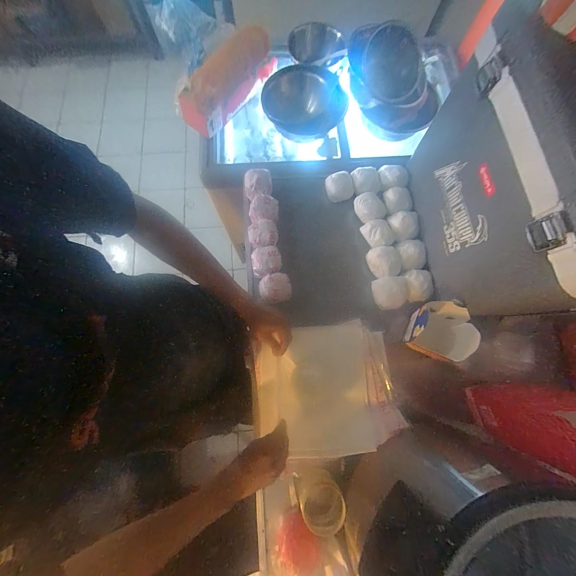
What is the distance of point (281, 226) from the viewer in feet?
2.441

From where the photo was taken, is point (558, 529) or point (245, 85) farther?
point (245, 85)

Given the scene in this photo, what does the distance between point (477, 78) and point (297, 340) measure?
2.023ft

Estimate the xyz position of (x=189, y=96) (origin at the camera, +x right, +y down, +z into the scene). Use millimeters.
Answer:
(-263, -515, 652)

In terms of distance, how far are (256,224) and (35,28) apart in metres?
2.477

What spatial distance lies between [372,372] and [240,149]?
941 millimetres

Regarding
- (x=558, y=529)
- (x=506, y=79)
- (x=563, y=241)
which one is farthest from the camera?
(x=558, y=529)

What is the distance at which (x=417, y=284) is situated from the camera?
0.650 metres

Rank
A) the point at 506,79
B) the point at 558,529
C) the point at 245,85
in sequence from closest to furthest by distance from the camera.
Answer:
the point at 506,79, the point at 558,529, the point at 245,85

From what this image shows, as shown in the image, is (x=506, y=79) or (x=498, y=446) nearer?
(x=506, y=79)

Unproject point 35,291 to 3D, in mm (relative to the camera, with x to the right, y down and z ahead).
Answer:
(-838, 12, 808)

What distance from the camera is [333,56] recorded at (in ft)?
2.665

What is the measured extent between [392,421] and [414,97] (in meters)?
0.850

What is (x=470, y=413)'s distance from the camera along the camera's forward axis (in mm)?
548

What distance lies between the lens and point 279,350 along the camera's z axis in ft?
1.789

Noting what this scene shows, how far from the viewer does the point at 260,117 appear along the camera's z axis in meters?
0.926

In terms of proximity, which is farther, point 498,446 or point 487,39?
point 498,446

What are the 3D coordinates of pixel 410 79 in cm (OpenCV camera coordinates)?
(32.3, -55.2, 64.3)

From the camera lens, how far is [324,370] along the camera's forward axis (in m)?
0.580

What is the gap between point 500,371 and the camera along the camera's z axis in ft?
1.842

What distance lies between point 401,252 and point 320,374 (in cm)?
39.1

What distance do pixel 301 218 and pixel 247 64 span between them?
446 mm

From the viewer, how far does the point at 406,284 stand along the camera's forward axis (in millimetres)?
639
